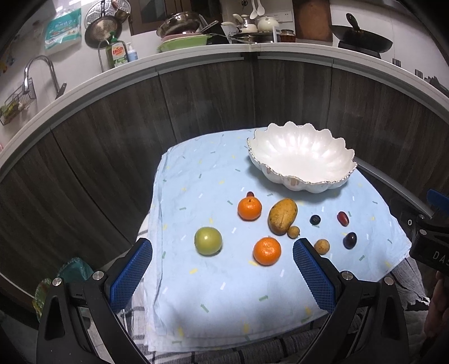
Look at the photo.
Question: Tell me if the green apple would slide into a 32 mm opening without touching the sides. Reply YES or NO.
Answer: NO

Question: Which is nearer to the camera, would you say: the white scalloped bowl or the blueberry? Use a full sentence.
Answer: Of the white scalloped bowl and the blueberry, nearest the camera position is the blueberry.

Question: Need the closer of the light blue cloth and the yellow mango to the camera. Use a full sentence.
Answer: Of the light blue cloth and the yellow mango, the shallower in depth is the light blue cloth.

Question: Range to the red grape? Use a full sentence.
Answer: Along the camera's viewing axis, the red grape is 277 mm out.

